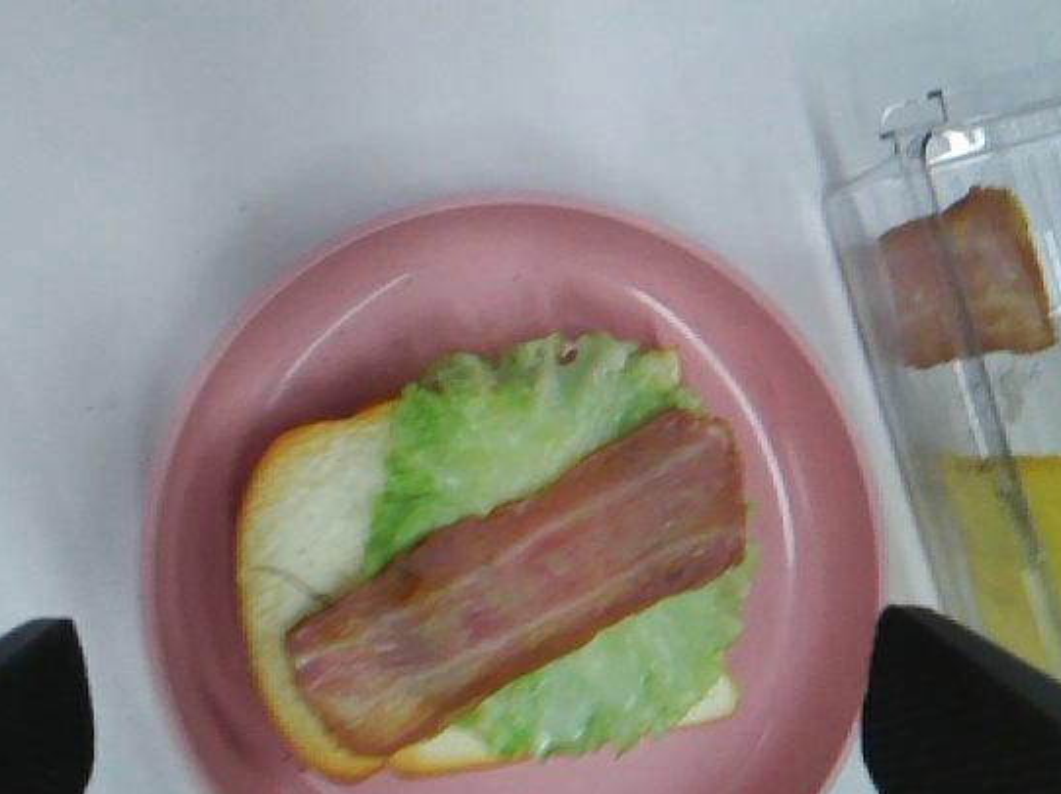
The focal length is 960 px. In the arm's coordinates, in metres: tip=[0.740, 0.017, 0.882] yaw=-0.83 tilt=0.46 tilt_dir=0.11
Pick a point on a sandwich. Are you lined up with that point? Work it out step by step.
Sandwich: pixel (496, 566)
Where the gripper would land: (321, 551)
Offset right in the image ≈ 0.044 m
Offset up in the image ≈ -0.004 m
Image right, in the arm's axes = (cos(yaw), sin(yaw)) = (cos(-0.83), sin(-0.83)) = (0.675, -0.738)
Image up, in the arm's axes = (-sin(yaw), cos(yaw)) = (0.738, 0.675)
Move = offset right * image right + offset up * image up = 0.044 * (0.675, -0.738) + (-0.004) * (0.738, 0.675) = (0.027, -0.035) m
Target = tip + move = (0.740, 0.017) + (0.027, -0.035) = (0.767, -0.018) m
Length of the move = sqrt(0.027^2 + (-0.035)^2) = 0.044 m
Lined up (within 0.02 m)? 0.044 >= 0.02, so no
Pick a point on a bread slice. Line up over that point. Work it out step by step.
Bread slice: pixel (314, 487)
Where the gripper would land: (321, 551)
Offset right in the image ≈ -0.002 m
Offset up in the image ≈ 0.017 m
Image right, in the arm's axes = (cos(yaw), sin(yaw)) = (cos(-0.83), sin(-0.83)) = (0.675, -0.738)
Image up, in the arm's axes = (-sin(yaw), cos(yaw)) = (0.738, 0.675)
Move = offset right * image right + offset up * image up = -0.002 * (0.675, -0.738) + 0.017 * (0.738, 0.675) = (0.011, 0.013) m
Target = tip + move = (0.740, 0.017) + (0.011, 0.013) = (0.751, 0.030) m
Length of the move = sqrt(0.011^2 + 0.013^2) = 0.017 m
Lined up already (within 0.02 m)? 0.017 < 0.02, so yes
